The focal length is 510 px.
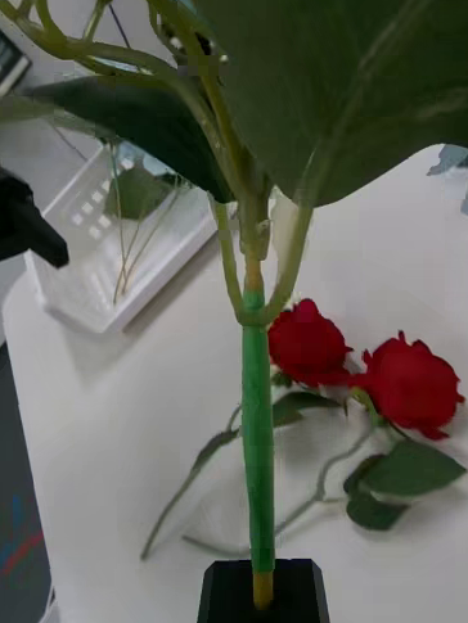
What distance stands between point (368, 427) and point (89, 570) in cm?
34.3

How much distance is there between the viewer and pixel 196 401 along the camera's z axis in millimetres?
567

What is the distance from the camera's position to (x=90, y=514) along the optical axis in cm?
57.9

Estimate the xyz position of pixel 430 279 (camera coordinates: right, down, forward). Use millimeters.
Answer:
(182, -30, 463)

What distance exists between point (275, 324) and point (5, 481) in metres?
2.01

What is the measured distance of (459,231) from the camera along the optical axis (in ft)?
1.54

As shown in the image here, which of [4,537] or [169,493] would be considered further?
[4,537]

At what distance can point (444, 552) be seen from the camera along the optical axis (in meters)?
0.34

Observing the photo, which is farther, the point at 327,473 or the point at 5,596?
the point at 5,596

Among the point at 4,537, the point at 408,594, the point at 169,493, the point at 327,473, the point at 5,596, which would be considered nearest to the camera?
the point at 408,594

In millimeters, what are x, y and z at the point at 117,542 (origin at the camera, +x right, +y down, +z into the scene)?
(-123, 246, 533)

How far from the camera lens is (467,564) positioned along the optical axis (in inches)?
13.13

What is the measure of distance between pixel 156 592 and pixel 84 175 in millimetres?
639

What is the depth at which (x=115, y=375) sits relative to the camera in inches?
26.86

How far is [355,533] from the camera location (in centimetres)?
38.9

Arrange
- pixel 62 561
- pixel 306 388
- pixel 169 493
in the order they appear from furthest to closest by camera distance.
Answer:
pixel 62 561, pixel 169 493, pixel 306 388

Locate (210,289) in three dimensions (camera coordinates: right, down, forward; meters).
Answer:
(-0.030, -0.028, 0.652)

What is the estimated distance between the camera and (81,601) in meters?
0.52

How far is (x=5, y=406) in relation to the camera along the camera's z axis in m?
2.39

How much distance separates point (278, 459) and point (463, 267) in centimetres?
24.3

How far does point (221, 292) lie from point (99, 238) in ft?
1.12

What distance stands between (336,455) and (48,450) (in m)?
0.43

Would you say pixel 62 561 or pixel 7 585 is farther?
pixel 7 585
